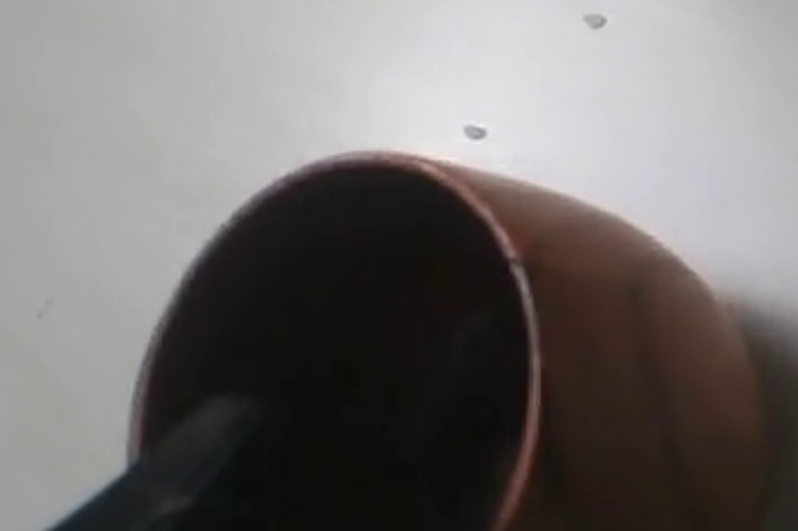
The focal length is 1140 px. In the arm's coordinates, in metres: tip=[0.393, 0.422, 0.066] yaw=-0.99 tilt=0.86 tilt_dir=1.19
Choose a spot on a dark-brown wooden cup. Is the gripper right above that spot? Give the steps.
Dark-brown wooden cup: pixel (625, 404)
Where the gripper would land: (627, 481)
Offset right in the picture ≈ -0.002 m
Offset up in the picture ≈ 0.010 m
Picture right, in the arm's axes = (cos(yaw), sin(yaw)) = (cos(-0.99), sin(-0.99)) = (0.549, -0.836)
Picture up, in the arm's axes = (-sin(yaw), cos(yaw)) = (0.836, 0.549)
Move = offset right · picture right + offset up · picture up = -0.002 · (0.549, -0.836) + 0.010 · (0.836, 0.549) = (0.007, 0.007) m
Goal = tip + move = (0.393, 0.422) + (0.007, 0.007) = (0.400, 0.429) m
Length of the move = √(0.007² + 0.007²) = 0.010 m
Lined up (within 0.02 m)? 0.010 < 0.02, so yes
